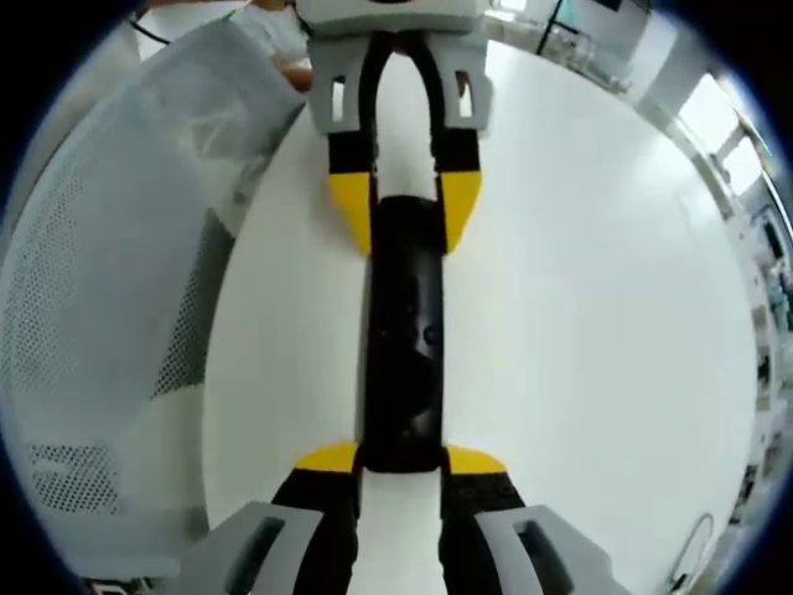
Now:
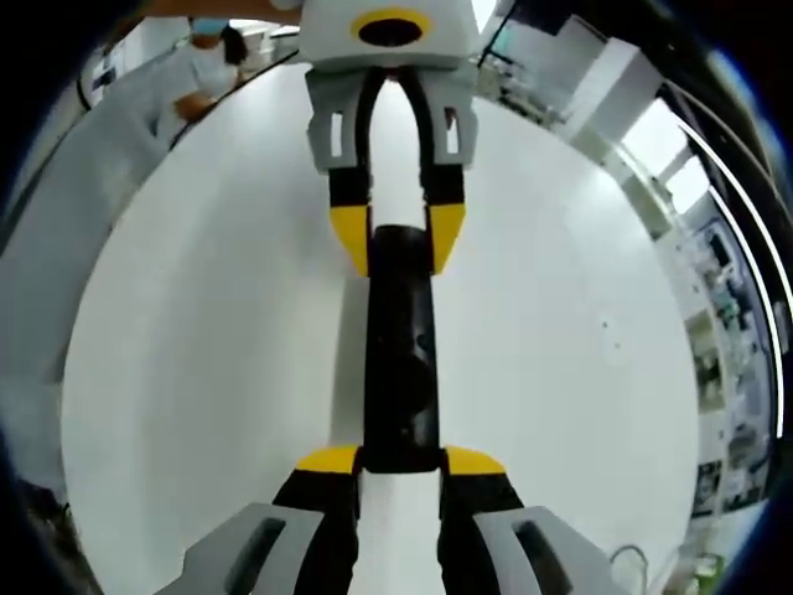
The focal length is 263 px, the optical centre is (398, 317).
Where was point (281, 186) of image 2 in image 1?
[526, 164]
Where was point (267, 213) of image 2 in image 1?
[532, 195]
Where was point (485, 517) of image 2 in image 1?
on the gripper
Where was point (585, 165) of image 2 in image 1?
[677, 153]
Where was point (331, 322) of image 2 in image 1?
[621, 322]
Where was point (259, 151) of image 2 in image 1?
hidden
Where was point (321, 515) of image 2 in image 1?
on the gripper
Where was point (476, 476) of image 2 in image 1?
on the gripper
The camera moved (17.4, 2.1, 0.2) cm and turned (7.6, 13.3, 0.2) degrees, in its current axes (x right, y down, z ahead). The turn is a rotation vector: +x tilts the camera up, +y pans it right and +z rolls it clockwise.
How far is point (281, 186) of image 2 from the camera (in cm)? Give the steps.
Match in image 1: (526, 164)
Lens distortion: too large to triangulate
Depth ≈ 21.0 cm
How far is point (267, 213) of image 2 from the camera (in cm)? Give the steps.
Match in image 1: (532, 195)
Lens distortion: too large to triangulate
Depth ≈ 19.5 cm
